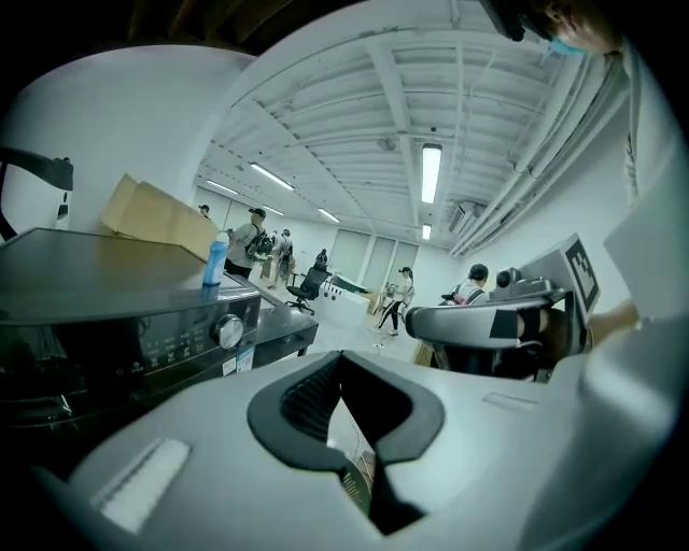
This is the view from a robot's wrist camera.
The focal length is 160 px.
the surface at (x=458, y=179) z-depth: 1.80 m
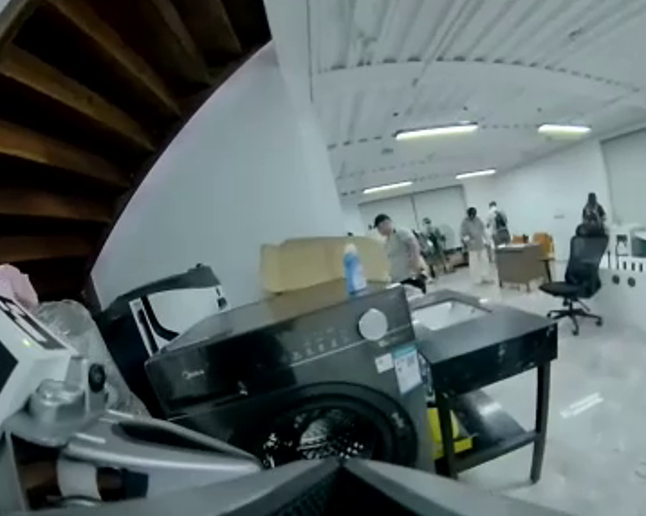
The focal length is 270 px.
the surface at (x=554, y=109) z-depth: 3.00 m
